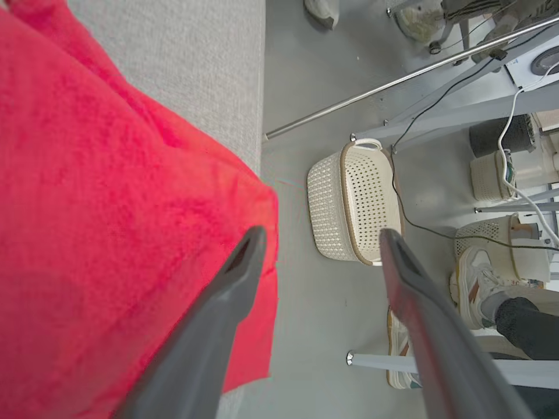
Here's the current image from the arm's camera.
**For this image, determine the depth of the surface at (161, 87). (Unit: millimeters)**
182 millimeters

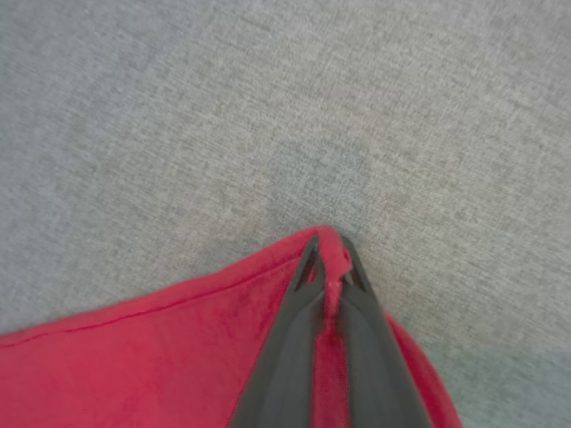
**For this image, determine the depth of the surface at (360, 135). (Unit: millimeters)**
101 millimeters

